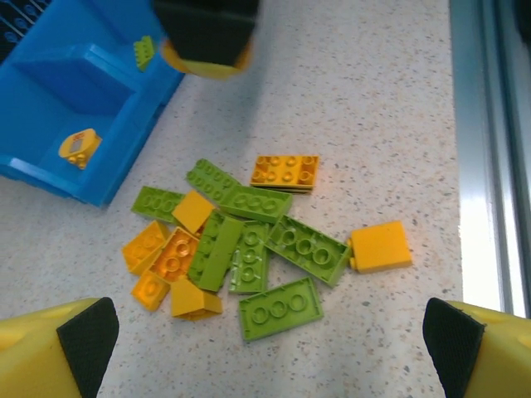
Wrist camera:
**What's the straight-line gap from fingertip to the green brick at (277, 310)?**
around 6.7 inches

**How far is the lime green lego at (250, 269) from me, looking through this camera?**
around 10.9 inches

**left/right distance from the fingertips to the lime green lego at (250, 269)**
0.7 inches left

